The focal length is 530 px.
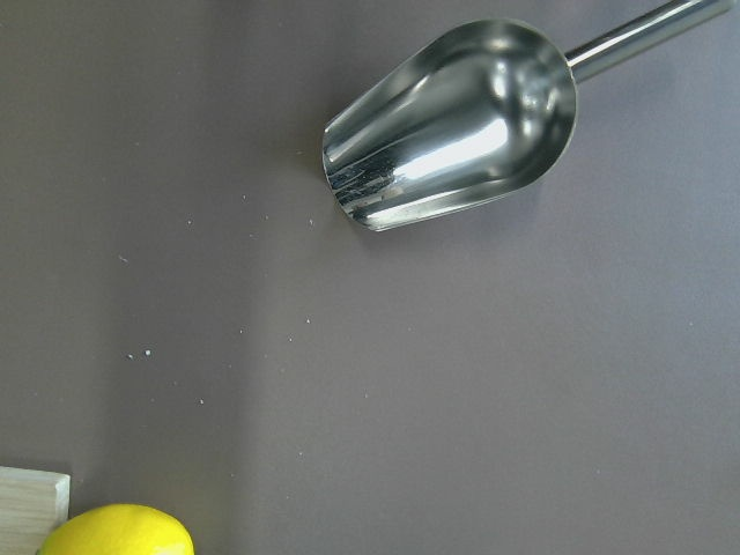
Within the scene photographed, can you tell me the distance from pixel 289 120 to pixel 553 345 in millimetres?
223

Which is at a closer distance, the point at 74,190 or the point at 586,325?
the point at 74,190

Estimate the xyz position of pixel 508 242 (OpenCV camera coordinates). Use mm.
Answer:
(88, -22, 345)

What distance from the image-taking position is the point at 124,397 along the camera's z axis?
34.1cm

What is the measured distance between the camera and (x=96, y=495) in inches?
13.60

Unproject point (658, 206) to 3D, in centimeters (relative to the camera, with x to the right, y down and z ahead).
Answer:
(18.7, -4.5, 34.8)

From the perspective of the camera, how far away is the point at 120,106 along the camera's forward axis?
327mm

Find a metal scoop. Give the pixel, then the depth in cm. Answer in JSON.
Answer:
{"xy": [461, 121], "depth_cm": 31.3}

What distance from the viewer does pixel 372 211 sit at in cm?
32.7

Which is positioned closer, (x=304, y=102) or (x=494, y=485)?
(x=304, y=102)

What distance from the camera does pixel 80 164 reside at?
12.92 inches

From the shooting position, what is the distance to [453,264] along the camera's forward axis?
13.57 inches

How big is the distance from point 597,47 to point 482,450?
25.4cm

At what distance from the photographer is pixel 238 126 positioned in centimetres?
33.1

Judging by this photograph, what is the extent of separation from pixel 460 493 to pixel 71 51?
1.221 ft

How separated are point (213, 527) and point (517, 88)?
0.335 metres

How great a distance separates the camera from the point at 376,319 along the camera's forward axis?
0.345 metres
